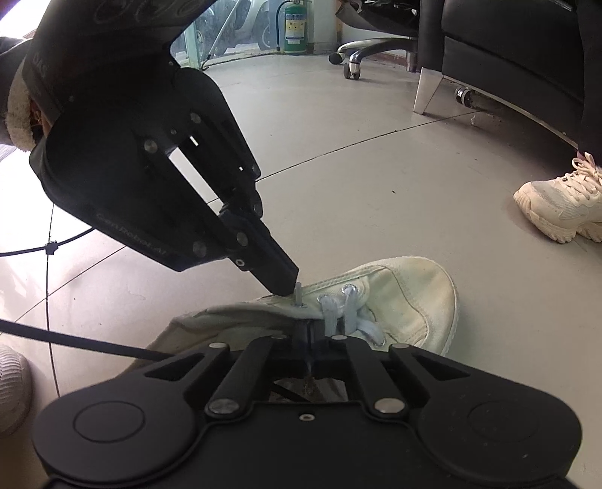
1. From where this photo was taken, how far away is pixel (532, 369), in centimeters? Just the number.
15.9
2. Give the depth of pixel (164, 174) relative to the camera. Report lengths in centimeters. Just the number.
10.0
3. Estimate the distance from the camera to pixel (391, 316). Report lengths in centimeters. Just the number.
17.1
4. How far does pixel (416, 291) lie from the point of view of this shot, in centimeters? Just the number.
18.3
5. Let me know the depth of pixel (303, 22). Report lengths in centimeters. Just the number.
122.7
6. How much further from the camera does pixel (297, 87) appear to be than pixel (391, 182), in centimeters? Just the number.
36.2
7. How far is it from pixel (164, 174) over to pixel (297, 87), in centimeters? Just the number.
75.0
